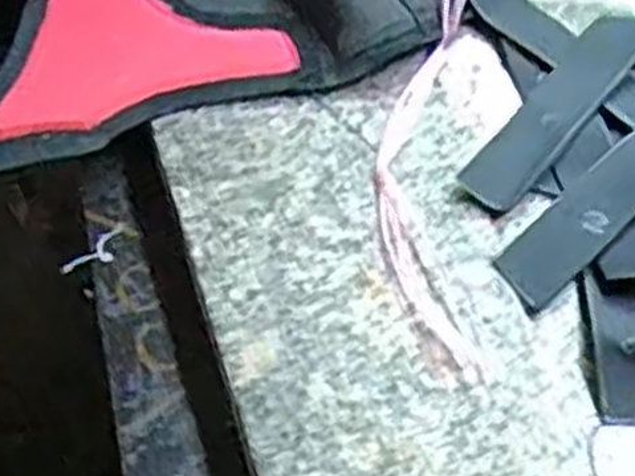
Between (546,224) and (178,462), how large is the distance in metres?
0.154

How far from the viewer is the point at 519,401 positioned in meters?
0.340

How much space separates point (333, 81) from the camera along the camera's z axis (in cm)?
40.1

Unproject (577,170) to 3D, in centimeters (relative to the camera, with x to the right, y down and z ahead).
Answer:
(9.7, -2.5, 37.9)

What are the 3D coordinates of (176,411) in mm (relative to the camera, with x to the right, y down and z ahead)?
(-48, 59, 352)

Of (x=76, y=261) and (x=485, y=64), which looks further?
(x=485, y=64)

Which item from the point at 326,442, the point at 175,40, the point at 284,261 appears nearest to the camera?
the point at 326,442

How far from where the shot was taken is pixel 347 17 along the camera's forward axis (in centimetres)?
40.2

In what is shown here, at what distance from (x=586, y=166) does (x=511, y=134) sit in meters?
0.031

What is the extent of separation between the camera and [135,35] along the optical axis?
40.1cm

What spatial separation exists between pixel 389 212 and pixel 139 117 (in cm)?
10.1

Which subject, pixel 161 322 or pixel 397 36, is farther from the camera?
pixel 397 36

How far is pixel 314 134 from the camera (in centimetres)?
38.9

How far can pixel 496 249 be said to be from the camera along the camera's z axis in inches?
14.48

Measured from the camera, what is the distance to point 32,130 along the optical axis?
39.0 cm

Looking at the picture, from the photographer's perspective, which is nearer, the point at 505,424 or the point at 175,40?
the point at 505,424

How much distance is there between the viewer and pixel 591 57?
1.337ft

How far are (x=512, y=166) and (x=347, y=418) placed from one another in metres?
0.117

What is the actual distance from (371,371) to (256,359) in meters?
0.039

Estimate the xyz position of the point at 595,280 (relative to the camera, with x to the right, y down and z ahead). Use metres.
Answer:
(0.097, 0.015, 0.355)

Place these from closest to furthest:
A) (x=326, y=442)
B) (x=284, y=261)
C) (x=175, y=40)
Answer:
(x=326, y=442) < (x=284, y=261) < (x=175, y=40)

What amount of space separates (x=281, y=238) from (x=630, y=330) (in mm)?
124

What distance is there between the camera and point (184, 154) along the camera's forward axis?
0.380 m
